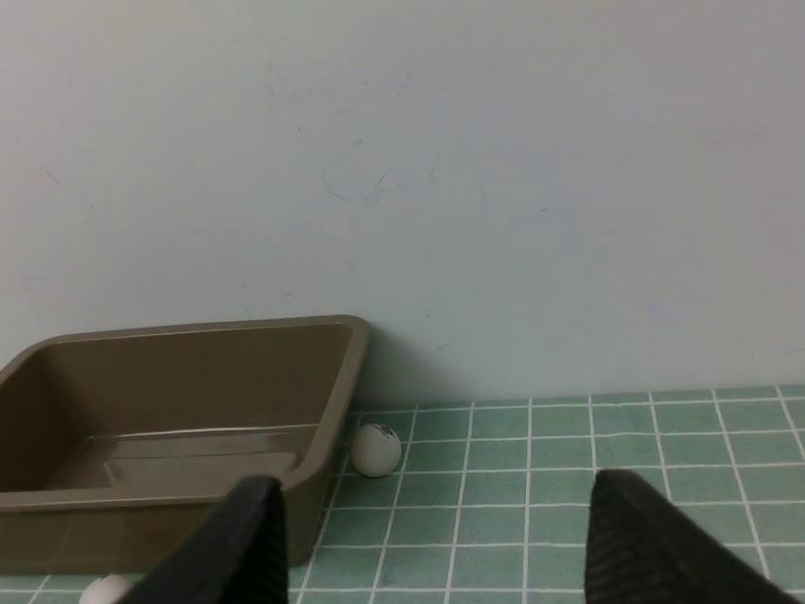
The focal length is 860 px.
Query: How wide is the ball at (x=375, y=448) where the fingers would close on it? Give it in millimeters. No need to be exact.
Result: Approx. 39 mm.
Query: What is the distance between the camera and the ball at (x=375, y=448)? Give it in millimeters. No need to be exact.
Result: Approx. 647 mm.
